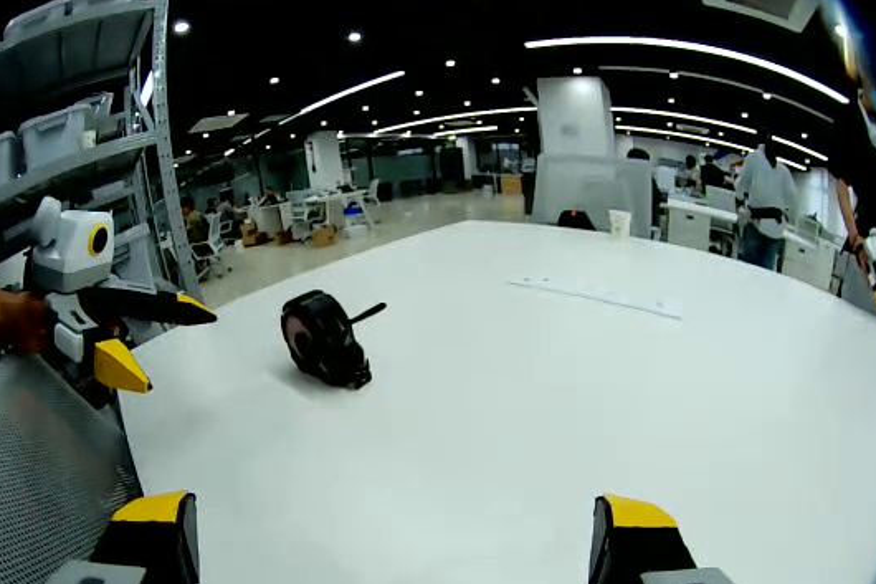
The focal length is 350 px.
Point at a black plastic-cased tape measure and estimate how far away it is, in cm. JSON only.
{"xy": [316, 326], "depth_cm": 32.5}
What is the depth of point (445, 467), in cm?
23.0
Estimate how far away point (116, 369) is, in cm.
15.9
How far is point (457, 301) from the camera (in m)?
0.51
